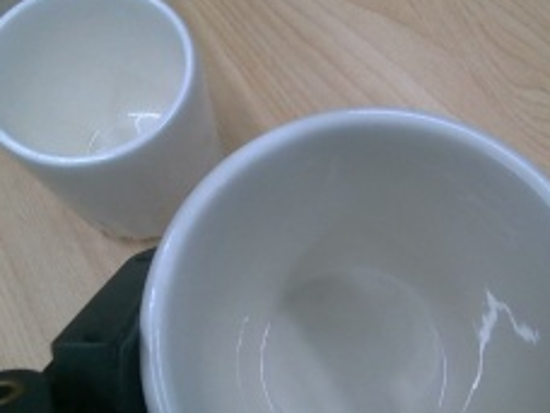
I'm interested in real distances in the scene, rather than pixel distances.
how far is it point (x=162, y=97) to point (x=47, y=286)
I get 0.082 meters.
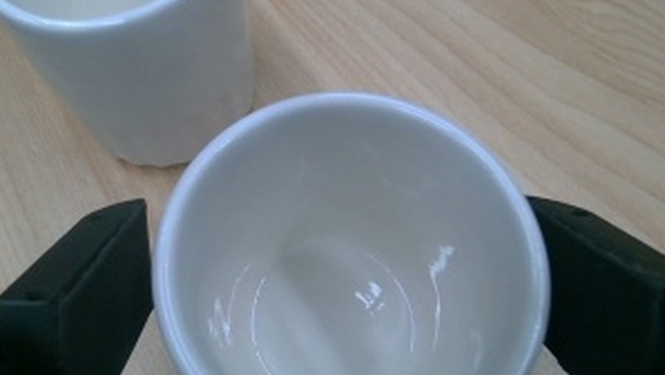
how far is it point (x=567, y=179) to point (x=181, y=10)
I get 0.130 meters.
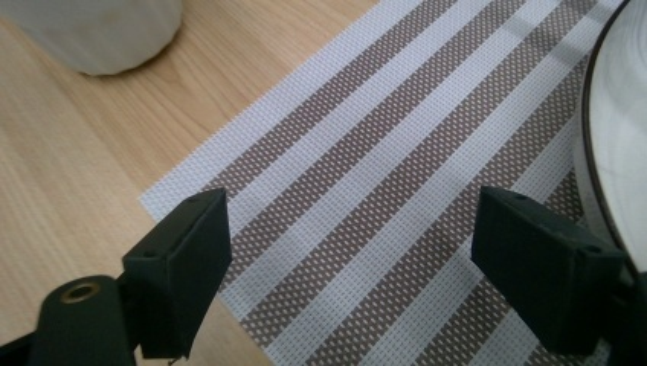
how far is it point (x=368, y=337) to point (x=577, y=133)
I get 0.085 meters.
